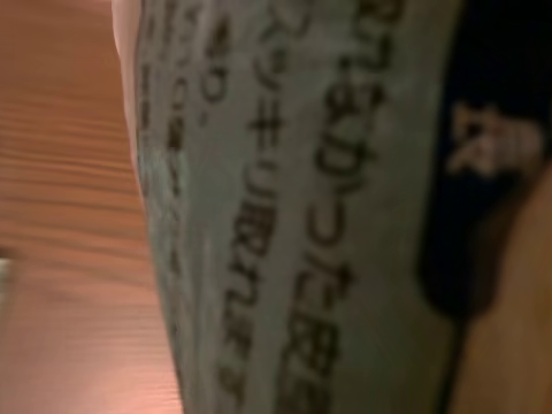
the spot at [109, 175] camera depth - 25 cm
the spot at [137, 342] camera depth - 25 cm
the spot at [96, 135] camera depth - 25 cm
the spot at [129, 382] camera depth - 25 cm
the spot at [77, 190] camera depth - 25 cm
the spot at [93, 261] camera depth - 25 cm
